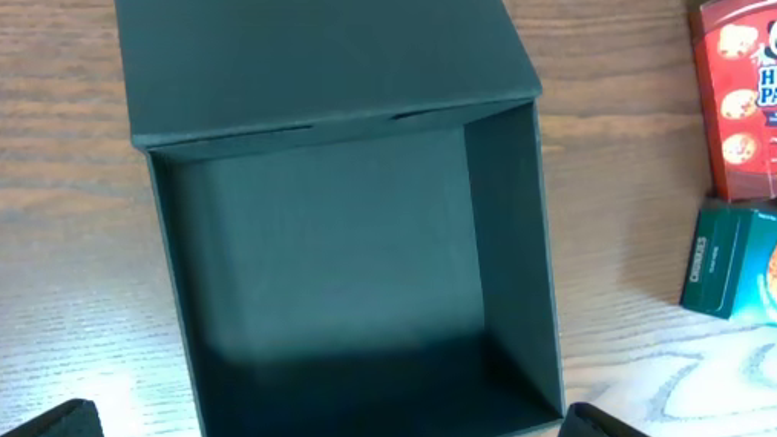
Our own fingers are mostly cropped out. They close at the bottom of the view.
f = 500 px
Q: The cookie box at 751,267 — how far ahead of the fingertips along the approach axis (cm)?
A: about 23.0 cm
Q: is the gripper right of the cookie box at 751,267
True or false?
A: false
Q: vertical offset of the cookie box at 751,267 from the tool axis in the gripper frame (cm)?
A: down: 8.7 cm
